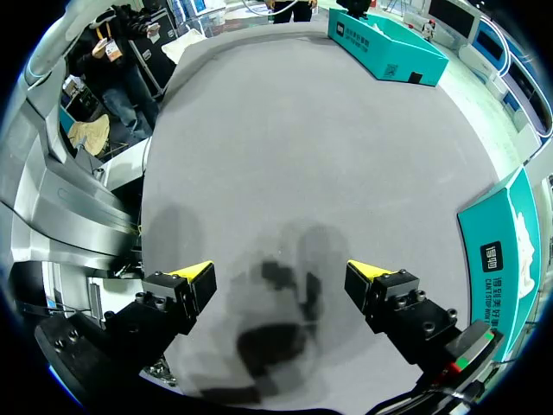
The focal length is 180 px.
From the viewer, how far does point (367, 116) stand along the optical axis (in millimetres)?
330

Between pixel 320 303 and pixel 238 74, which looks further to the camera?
pixel 238 74

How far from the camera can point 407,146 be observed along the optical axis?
11.79 inches

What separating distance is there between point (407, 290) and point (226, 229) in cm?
25.0

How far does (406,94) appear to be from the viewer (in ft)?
1.177

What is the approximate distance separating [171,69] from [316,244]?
204.5cm

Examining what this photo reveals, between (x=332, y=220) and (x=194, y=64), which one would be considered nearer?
(x=332, y=220)

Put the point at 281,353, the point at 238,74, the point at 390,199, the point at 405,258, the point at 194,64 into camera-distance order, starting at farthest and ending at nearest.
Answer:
the point at 194,64
the point at 238,74
the point at 390,199
the point at 405,258
the point at 281,353

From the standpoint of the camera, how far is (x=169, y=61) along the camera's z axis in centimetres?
116.2

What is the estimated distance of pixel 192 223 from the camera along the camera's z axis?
0.275 metres

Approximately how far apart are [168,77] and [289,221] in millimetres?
2004

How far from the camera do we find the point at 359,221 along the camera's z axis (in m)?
0.258

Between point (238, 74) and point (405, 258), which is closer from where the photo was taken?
point (405, 258)

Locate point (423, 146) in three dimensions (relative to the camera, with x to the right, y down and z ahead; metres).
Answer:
(0.313, -0.114, 0.298)

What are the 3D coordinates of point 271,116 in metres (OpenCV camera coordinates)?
(-0.018, -0.166, 0.342)

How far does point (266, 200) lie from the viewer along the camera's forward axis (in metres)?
0.281

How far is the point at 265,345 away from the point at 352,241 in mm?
202

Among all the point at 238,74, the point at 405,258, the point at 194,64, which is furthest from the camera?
the point at 194,64

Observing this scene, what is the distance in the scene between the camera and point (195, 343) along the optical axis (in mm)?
202

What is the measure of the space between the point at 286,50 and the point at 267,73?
174 millimetres

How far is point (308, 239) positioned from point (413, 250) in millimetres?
181

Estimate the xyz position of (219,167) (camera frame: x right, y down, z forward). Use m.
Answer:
(-0.107, -0.056, 0.308)

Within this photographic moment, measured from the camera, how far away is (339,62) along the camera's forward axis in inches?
16.35
